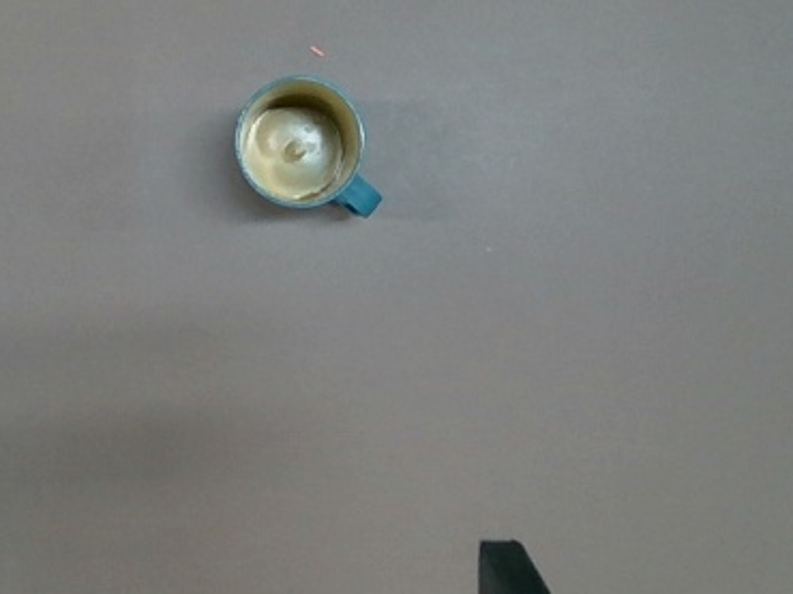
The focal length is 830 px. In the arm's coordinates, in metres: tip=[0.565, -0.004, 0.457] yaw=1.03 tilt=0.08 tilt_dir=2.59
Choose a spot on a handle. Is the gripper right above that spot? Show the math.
Handle: pixel (358, 198)
Where the gripper would land: (270, 314)
Offset right in the image ≈ 0.063 m
Offset up in the image ≈ 0.085 m
Image right, in the arm's axes = (cos(yaw), sin(yaw)) = (cos(1.03), sin(1.03)) = (0.515, 0.857)
Image up, in the arm's axes = (-sin(yaw), cos(yaw)) = (-0.857, 0.515)
Move = offset right × image right + offset up × image up = 0.063 × (0.515, 0.857) + 0.085 × (-0.857, 0.515) = (-0.040, 0.098) m
New position = tip + move = (0.565, -0.004) + (-0.040, 0.098) = (0.525, 0.094) m
Length of the move = √((-0.040)² + 0.098²) = 0.106 m
Lined up (within 0.02 m)? 0.106 ≥ 0.02, so no
